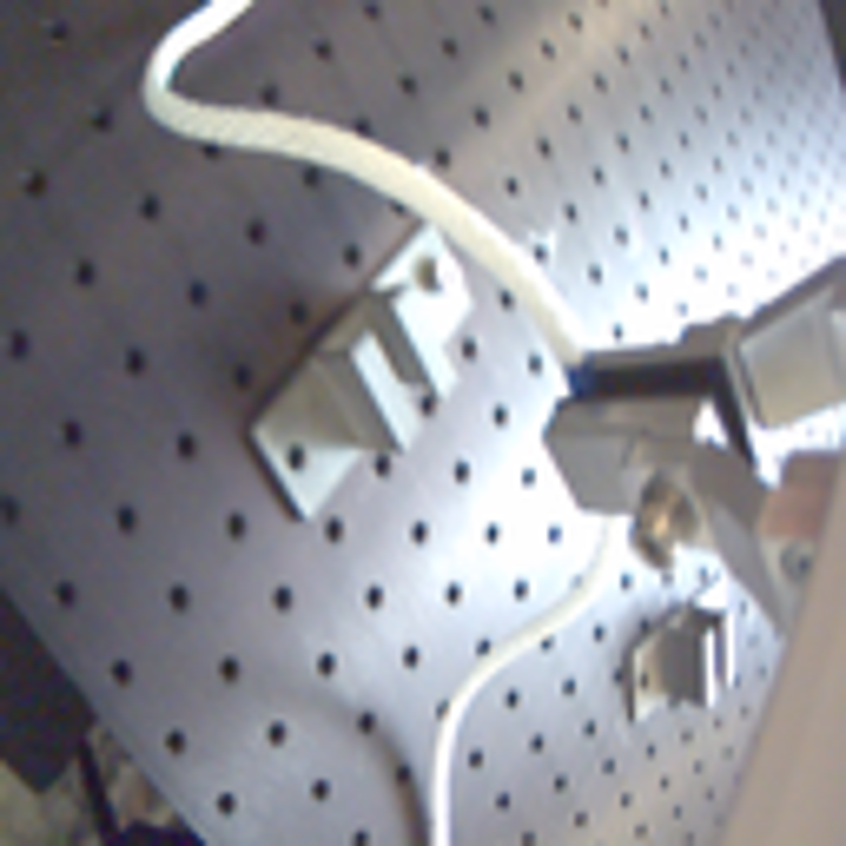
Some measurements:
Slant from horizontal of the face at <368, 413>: 87°
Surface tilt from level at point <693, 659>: 84°
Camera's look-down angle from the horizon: 55°
